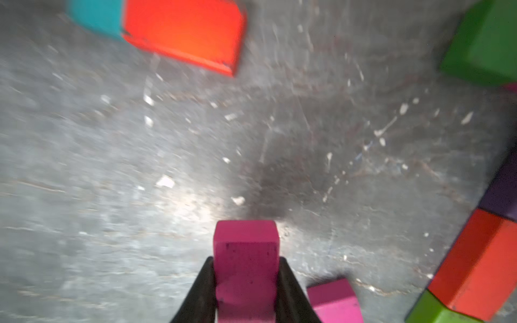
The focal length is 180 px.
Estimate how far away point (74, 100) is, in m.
0.12
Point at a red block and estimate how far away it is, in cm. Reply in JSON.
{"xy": [192, 30], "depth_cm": 9.3}
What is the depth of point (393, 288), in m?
0.13
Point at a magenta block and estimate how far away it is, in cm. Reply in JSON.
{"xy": [246, 241], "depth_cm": 7.8}
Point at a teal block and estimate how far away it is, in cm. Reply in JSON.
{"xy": [97, 15], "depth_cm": 9.6}
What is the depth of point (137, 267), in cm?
14.5
